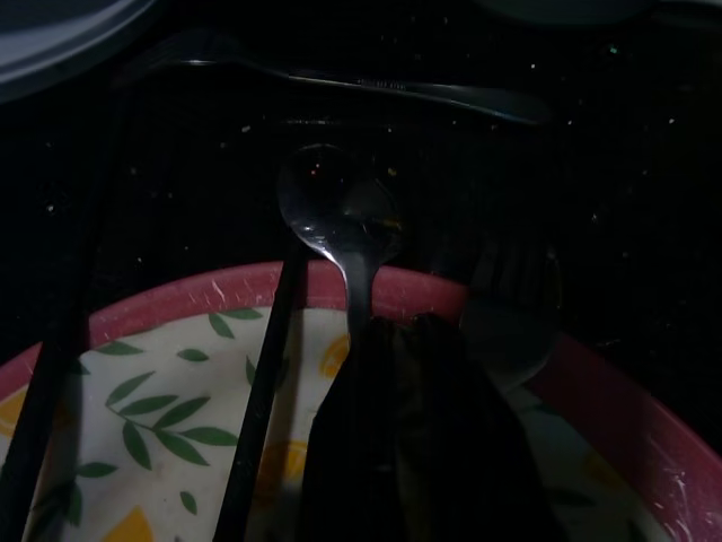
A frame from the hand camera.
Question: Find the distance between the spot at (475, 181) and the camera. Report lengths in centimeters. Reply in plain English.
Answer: That's 16.8 cm.

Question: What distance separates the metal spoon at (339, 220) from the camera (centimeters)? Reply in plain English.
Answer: I'd say 13.4 cm.

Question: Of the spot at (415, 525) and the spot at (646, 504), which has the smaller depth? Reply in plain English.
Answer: Looks like the spot at (415, 525).

